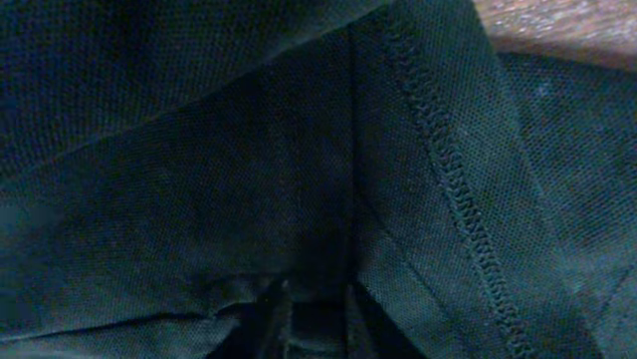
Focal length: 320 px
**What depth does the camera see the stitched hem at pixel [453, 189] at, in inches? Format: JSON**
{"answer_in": 3.0}

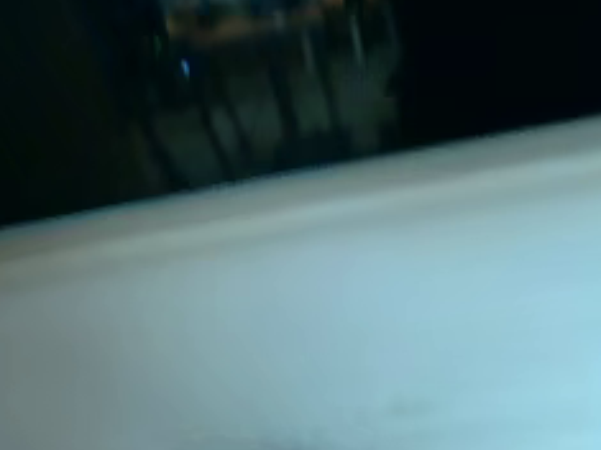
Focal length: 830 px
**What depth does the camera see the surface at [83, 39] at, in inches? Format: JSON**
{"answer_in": 26.3}

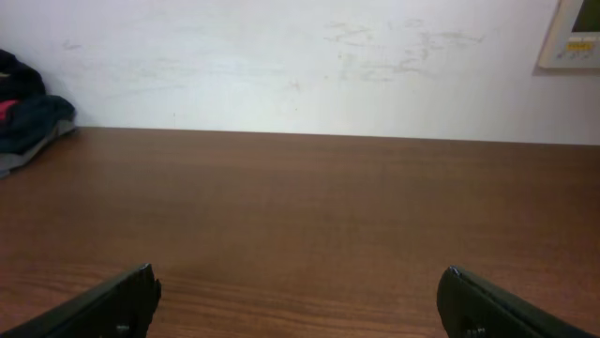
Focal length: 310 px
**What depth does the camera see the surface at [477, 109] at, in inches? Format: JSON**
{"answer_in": 22.0}

